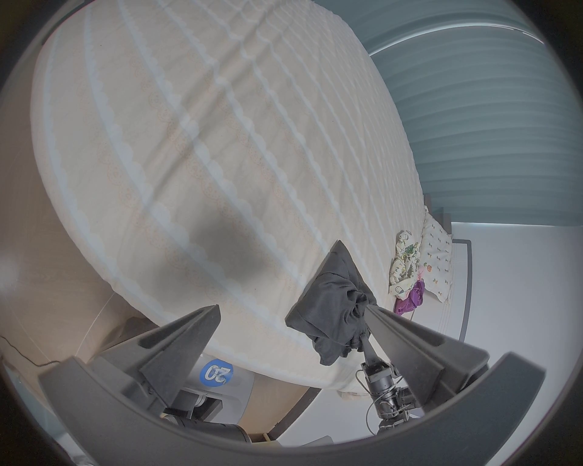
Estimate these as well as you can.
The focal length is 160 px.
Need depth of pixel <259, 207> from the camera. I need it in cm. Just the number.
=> 20.2
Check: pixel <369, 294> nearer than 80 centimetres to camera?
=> yes
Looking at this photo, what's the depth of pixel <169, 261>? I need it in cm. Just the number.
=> 13.5
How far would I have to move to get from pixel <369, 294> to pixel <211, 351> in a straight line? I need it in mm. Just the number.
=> 384
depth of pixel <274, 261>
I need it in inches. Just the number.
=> 8.6
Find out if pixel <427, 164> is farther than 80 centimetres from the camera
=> yes
